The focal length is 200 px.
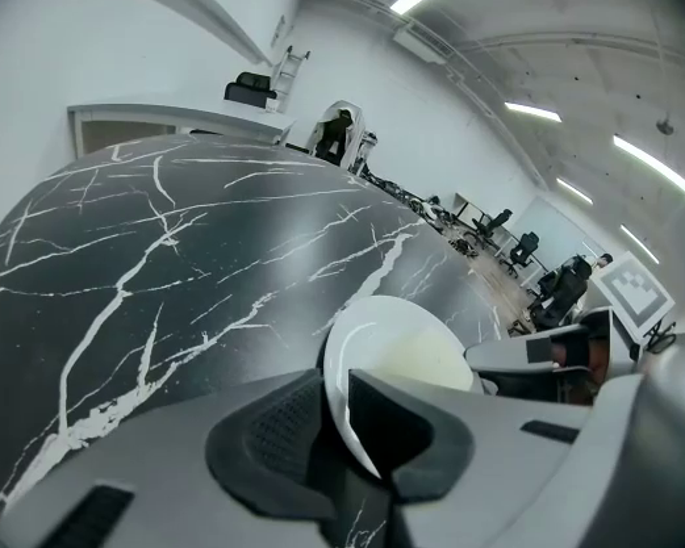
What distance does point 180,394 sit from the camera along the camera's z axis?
0.07 metres

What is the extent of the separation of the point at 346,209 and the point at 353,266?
0.496ft

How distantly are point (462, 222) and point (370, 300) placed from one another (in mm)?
5812

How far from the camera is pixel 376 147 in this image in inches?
144.58

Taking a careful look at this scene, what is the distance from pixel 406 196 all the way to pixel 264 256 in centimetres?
410.3

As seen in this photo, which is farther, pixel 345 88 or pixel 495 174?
pixel 495 174

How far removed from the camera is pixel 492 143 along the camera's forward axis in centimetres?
368.2

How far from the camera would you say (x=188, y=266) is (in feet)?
0.42

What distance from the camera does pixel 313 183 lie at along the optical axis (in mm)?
364

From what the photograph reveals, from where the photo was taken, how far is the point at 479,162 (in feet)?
13.07

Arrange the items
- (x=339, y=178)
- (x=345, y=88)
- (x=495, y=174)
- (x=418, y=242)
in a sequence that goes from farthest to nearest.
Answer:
(x=495, y=174) → (x=345, y=88) → (x=339, y=178) → (x=418, y=242)

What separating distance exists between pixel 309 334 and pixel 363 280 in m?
0.09

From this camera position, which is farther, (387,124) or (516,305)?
(387,124)

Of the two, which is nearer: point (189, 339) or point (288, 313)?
point (189, 339)

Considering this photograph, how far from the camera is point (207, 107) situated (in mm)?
541

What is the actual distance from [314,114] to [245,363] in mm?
4325

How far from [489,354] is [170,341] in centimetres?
23.0

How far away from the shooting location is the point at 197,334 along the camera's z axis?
100 millimetres

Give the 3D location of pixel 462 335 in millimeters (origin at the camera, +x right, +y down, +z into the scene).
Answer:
(144, 74, 213)

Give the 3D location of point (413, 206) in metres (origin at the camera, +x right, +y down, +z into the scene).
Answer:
(1.201, -1.128, 3.158)

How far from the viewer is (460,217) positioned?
4799 millimetres

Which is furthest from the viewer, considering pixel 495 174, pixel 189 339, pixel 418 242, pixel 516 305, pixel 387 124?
pixel 495 174

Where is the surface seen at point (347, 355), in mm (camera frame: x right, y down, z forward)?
(4, 56, 130)
